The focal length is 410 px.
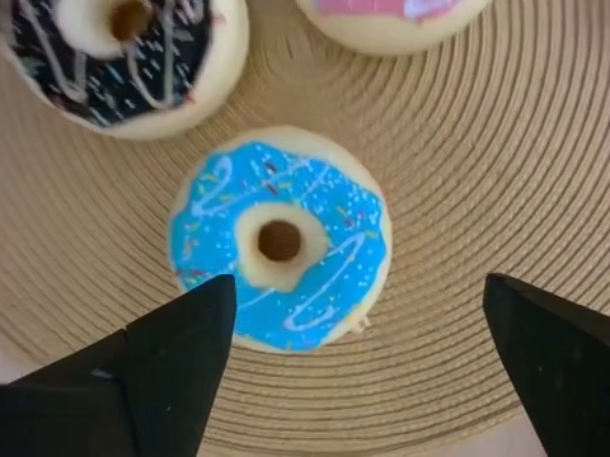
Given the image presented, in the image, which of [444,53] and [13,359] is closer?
[444,53]

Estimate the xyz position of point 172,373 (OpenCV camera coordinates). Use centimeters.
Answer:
(-2.3, 2.5, 7.4)

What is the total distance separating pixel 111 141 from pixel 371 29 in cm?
10.9

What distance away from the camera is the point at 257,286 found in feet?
0.469

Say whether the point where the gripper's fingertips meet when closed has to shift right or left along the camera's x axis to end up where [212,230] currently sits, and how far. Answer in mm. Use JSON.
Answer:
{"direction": "left", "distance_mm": 48}

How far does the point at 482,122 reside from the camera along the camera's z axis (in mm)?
157

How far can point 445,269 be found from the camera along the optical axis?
16.6cm

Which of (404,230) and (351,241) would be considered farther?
(404,230)

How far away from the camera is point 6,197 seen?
0.175 metres

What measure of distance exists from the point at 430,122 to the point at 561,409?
0.362ft

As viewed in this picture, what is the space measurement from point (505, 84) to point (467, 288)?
0.082 metres

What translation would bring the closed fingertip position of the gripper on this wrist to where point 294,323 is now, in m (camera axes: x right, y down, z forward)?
(-0.021, 0.014, 0.033)

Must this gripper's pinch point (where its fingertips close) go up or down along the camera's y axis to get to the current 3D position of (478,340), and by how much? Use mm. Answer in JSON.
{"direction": "down", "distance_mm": 29}

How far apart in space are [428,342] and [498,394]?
38 millimetres

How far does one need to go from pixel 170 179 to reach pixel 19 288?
81 mm

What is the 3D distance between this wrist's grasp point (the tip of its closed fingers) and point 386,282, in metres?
0.062

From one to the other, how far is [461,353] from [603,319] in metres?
0.099

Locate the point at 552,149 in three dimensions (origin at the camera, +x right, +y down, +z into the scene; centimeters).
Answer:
(9.7, -3.1, 15.6)

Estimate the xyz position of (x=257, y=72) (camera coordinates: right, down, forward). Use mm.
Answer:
(-18, -60, 161)

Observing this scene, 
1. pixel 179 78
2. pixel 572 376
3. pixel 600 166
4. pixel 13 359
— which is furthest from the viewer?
pixel 13 359

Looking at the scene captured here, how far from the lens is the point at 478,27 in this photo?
0.153m

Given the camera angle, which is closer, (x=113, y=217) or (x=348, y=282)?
(x=348, y=282)

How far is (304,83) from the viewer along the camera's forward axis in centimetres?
16.0

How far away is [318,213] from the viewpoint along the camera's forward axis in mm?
137

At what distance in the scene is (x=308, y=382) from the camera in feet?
0.580

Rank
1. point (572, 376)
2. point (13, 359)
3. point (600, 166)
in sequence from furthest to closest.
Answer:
point (13, 359)
point (600, 166)
point (572, 376)

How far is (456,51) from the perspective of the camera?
15.4cm
